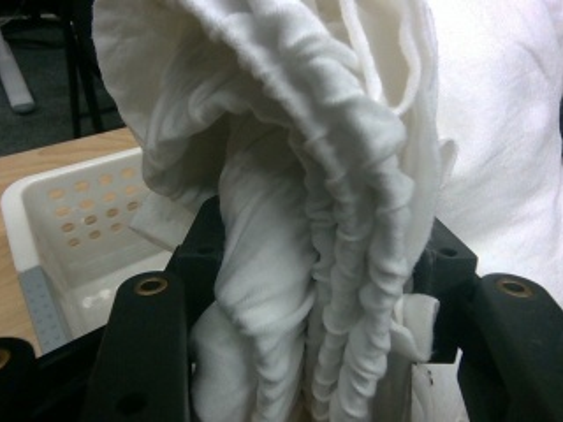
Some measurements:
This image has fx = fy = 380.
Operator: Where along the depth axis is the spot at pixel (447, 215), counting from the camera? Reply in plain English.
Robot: The spot at pixel (447, 215) lies at roughly 117 mm from the camera.
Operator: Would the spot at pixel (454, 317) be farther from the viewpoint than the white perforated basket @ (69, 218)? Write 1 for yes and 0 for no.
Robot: 0
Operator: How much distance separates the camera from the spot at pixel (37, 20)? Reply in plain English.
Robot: The spot at pixel (37, 20) sits 1579 mm from the camera.
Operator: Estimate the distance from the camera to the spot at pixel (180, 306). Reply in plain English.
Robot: The distance from the camera to the spot at pixel (180, 306) is 65 mm.
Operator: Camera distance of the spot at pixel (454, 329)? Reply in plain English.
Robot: The camera is separated from the spot at pixel (454, 329) by 78 mm.
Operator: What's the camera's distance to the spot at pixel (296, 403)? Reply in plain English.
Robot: Relative to the camera, the spot at pixel (296, 403) sits at a depth of 79 mm.
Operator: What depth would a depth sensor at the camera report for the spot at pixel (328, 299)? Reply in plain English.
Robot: The distance from the camera to the spot at pixel (328, 299) comes out to 71 mm.
